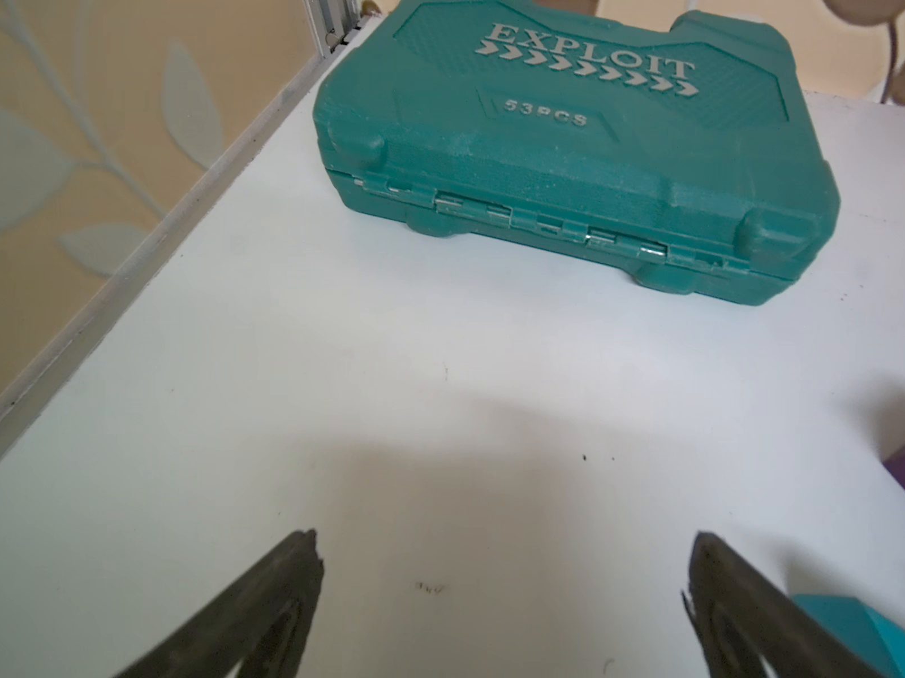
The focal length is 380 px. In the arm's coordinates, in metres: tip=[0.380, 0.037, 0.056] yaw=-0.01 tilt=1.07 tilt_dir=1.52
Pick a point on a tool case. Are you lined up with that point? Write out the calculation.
Tool case: pixel (597, 139)
Going straight down, the gripper lands at: (494, 569)
Gap right in the image ~ 0.040 m
Gap up in the image ~ 0.152 m
Image right, in the arm's axes = (cos(yaw), sin(yaw)) = (cos(-0.01), sin(-0.01)) = (1.000, -0.010)
Image up, in the arm's axes = (-sin(yaw), cos(yaw)) = (0.010, 1.000)
Move = gap right * image right + gap up * image up = 0.040 * (1.000, -0.010) + 0.152 * (0.010, 1.000) = (0.042, 0.152) m
Target = tip + move = (0.380, 0.037) + (0.042, 0.152) = (0.422, 0.189) m
Distance to move = sqrt(0.042**2 + 0.152**2) = 0.158 m
Lined up (within 0.02 m)? 0.158 >= 0.02, so no
